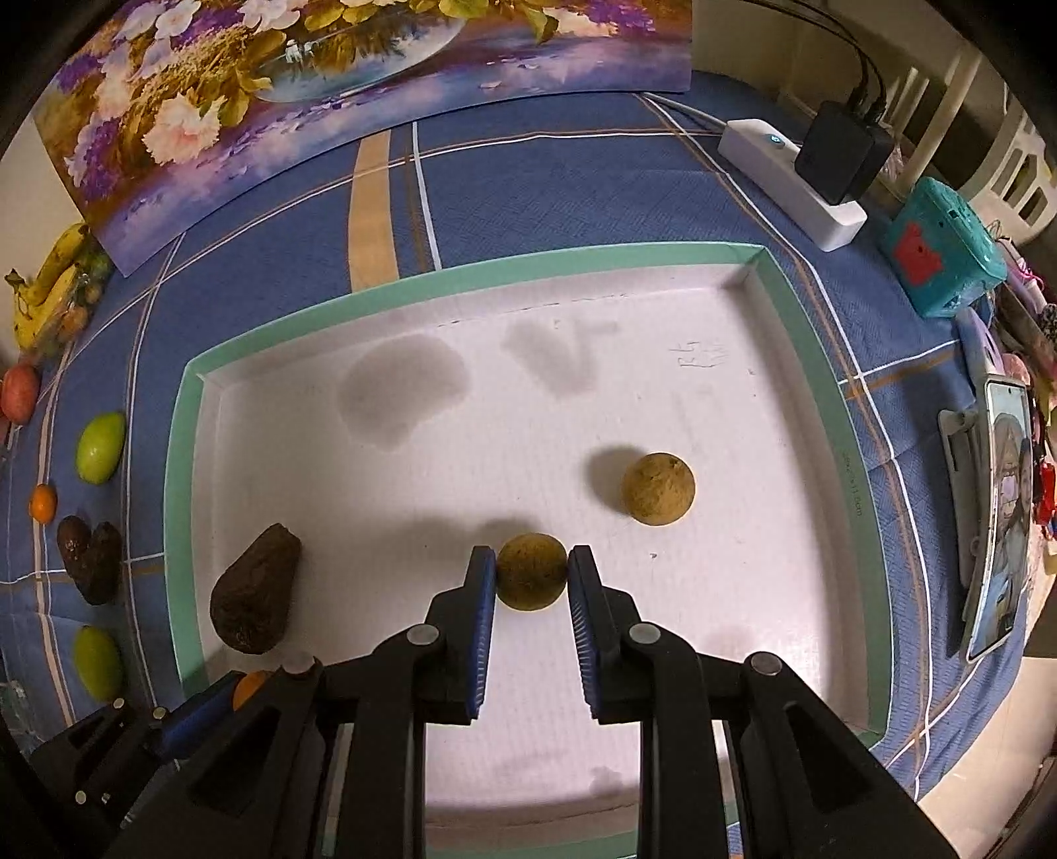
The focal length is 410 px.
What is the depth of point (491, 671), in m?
0.133
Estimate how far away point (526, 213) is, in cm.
18.8
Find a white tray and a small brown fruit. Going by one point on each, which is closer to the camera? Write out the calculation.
White tray: pixel (405, 431), depth ≈ 16.0 cm
Small brown fruit: pixel (658, 484), depth ≈ 12.8 cm
Depths: 12.8 < 16.0
Answer: small brown fruit
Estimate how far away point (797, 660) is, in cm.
12.5
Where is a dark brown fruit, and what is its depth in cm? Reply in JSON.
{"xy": [251, 595], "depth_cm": 12.0}
